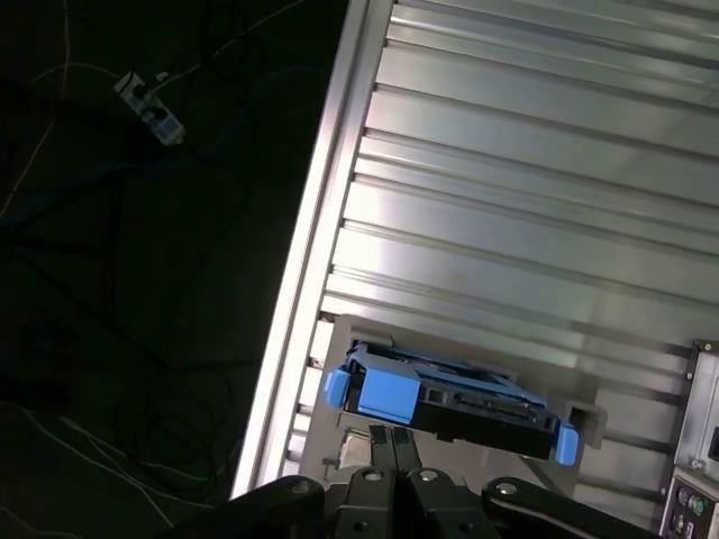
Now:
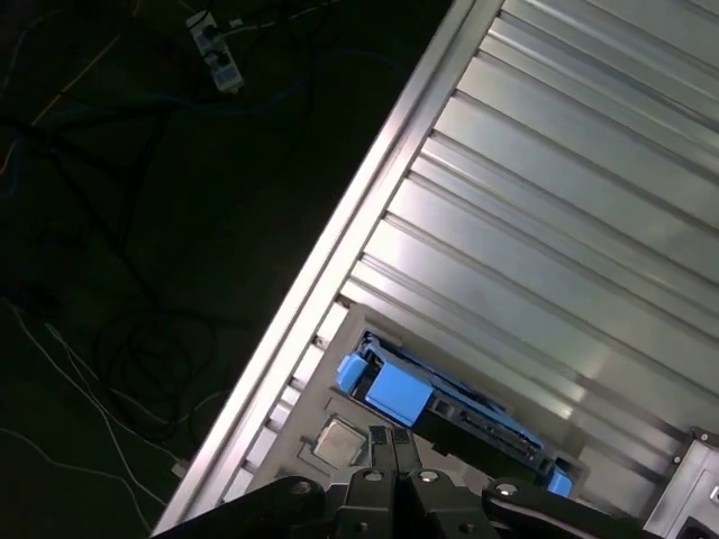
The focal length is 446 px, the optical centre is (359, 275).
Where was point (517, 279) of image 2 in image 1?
[487, 247]
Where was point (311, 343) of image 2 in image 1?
[307, 365]
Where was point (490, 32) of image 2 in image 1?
[392, 19]
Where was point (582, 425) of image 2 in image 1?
[590, 369]
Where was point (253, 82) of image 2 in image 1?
[194, 127]
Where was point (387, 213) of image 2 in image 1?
[344, 221]
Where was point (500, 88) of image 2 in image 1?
[418, 69]
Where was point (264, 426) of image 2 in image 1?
[286, 458]
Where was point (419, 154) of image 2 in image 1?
[358, 155]
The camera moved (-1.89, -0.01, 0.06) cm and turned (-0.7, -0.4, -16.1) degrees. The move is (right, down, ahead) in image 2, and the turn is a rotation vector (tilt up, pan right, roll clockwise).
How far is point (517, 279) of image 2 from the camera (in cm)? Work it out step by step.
Same point in image 1: (487, 247)
Lens distortion: small
Corrected for the turn = (487, 247) rotated by (0.7, 0.4, 16.1) degrees = (494, 279)
Shift in x = 494 − 517 = -23 px
Pixels from centre = 494 − 359 = 135 px
Depth = (focal length × move right − pixels from centre × move ahead) ÷ shift = (446 × (-1.89) − 135 × 0.06) ÷ (-23) = (-842.94 − 8.1) ÷ (-23) = -851.04 ÷ (-23) = 37.0 cm
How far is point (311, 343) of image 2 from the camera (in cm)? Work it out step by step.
Same point in image 1: (307, 365)
Lens distortion: small
Corrected for the turn = (307, 365) rotated by (0.7, 0.4, 16.1) degrees = (288, 342)
Shift in x = 288 − 311 = -23 px
Pixels from centre = 288 − 359 = -71 px
Depth = (focal length × move right − pixels from centre × move ahead) ÷ shift = (446 × (-1.89) − (-71) × 0.06) ÷ (-23) = (-842.94 − (-4.26)) ÷ (-23) = -838.68 ÷ (-23) = 36.5 cm
